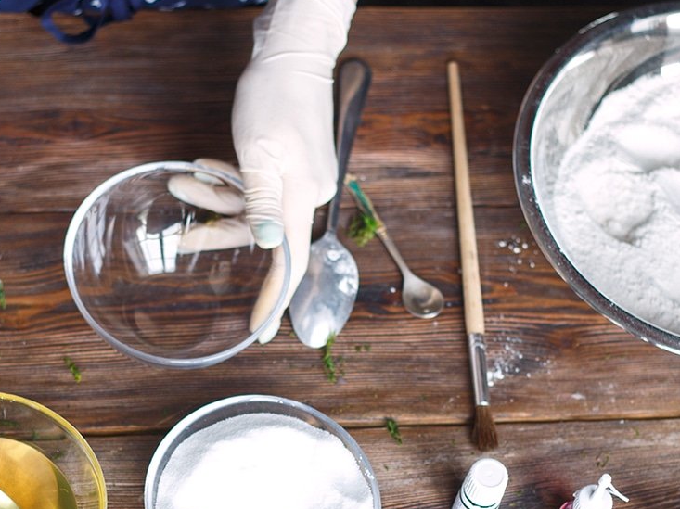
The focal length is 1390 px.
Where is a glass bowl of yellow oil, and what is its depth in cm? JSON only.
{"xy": [11, 468], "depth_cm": 81.1}
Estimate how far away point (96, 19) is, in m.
0.932
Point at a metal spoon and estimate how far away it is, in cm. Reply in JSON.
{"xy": [328, 253], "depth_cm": 88.8}
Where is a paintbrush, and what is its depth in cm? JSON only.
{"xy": [468, 270], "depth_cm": 88.5}
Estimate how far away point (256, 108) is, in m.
0.874
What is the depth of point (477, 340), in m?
0.871
